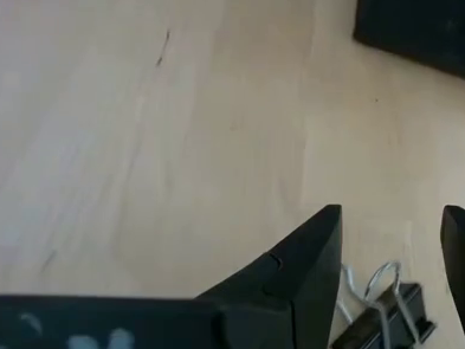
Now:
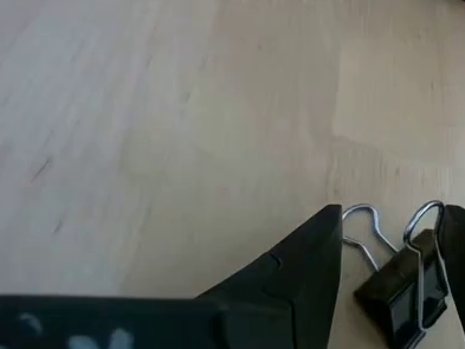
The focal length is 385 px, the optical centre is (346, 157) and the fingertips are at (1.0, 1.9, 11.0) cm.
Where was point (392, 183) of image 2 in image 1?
[354, 245]
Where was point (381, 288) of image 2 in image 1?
[356, 336]
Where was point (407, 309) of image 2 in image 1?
out of view
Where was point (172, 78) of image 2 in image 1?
[157, 165]
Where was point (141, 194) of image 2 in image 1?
[133, 275]
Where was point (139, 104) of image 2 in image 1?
[129, 192]
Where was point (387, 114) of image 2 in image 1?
[350, 177]
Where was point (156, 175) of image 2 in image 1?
[146, 256]
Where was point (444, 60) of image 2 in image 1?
[401, 120]
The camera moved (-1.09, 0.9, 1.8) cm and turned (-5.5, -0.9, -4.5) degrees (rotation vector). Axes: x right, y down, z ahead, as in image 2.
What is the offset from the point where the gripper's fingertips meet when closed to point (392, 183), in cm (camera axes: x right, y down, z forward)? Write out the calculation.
Same point in image 1: (354, 245)
Lens distortion: small
With the camera's turn undone = (354, 245) rotated by (5.5, 0.9, 4.5) degrees = (354, 207)
Disparity in x = 354 - 392 = -38 px
Pixels from centre = 354 - 346 = 8 px
Depth = (focal length * move right - pixels from centre * move ahead) / disparity = (385 * (-1.09) - 8 * 1.8) / (-38) = (-419.65 - 14.4) / (-38) = -434.05 / (-38) = 11.4 cm
Right of the camera = (x - centre x) * depth / focal length = (392 - 346) * 11.4 / 385 = 1.4 cm
Down from the camera = (y - centre y) * depth / focal length = (183 - 157) * 11.4 / 385 = 0.8 cm
Offset = (right, down, depth) - fingertips = (1.4, 0.8, 11.4) - (1.0, 1.9, 11.0) = (0.4, -1.1, 0.4) cm
Between the fingers? maybe
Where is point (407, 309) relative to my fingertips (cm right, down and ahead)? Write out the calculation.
Same point in image 1: out of view, so can't triangulate
Depth by eye ~ 10.2 cm
Right of the camera = (x - centre x) * depth / focal length = (407 - 346) * 10.2 / 385 = 1.6 cm
Down from the camera = (y - centre y) * depth / focal length = (309 - 157) * 10.2 / 385 = 4.0 cm
Offset = (right, down, depth) - fingertips = (1.6, 4.0, 10.2) - (1.0, 1.9, 11.0) = (0.6, 2.1, -0.8) cm
Between the fingers? maybe
